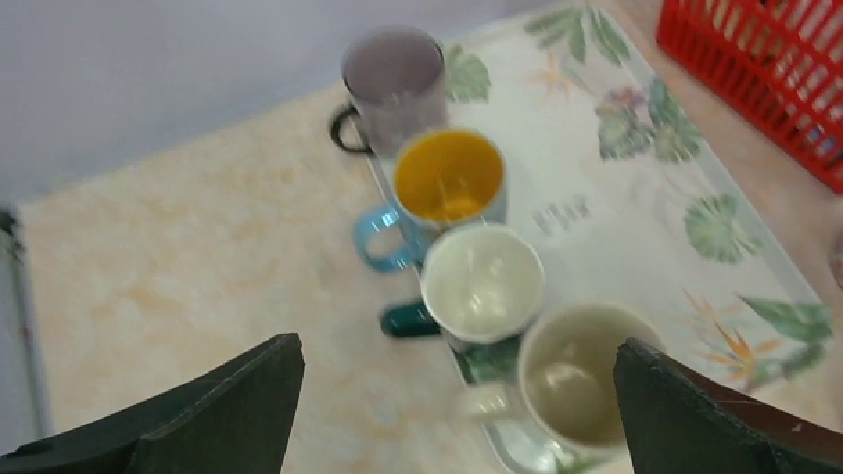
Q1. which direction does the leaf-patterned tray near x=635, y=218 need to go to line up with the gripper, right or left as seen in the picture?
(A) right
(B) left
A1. (B) left

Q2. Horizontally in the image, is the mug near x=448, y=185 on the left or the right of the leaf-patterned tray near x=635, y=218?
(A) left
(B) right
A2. (A) left

